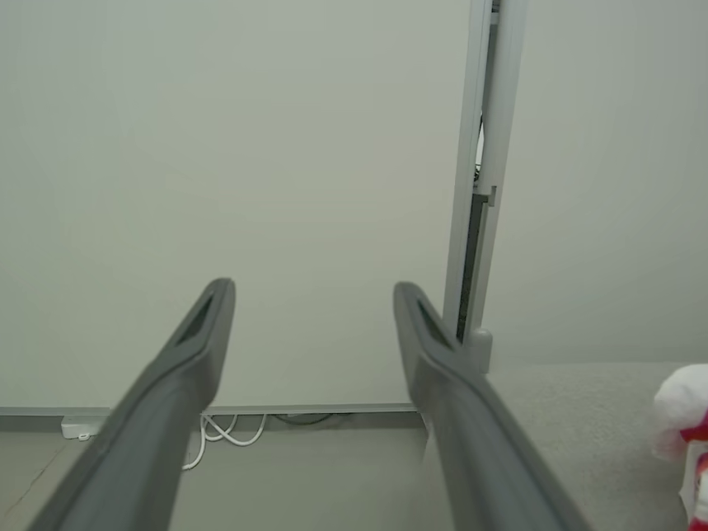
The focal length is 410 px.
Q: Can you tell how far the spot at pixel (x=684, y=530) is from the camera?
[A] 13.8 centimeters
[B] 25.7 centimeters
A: B
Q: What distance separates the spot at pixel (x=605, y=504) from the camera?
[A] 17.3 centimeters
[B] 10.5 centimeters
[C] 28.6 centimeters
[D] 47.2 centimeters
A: C
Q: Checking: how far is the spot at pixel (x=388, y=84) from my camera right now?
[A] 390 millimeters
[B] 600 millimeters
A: B
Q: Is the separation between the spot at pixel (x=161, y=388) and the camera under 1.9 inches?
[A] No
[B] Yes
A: A
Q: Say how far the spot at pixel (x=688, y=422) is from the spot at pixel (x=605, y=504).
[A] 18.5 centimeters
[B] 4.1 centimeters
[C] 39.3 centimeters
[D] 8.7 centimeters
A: D
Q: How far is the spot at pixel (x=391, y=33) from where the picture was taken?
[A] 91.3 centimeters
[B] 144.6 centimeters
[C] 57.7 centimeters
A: C
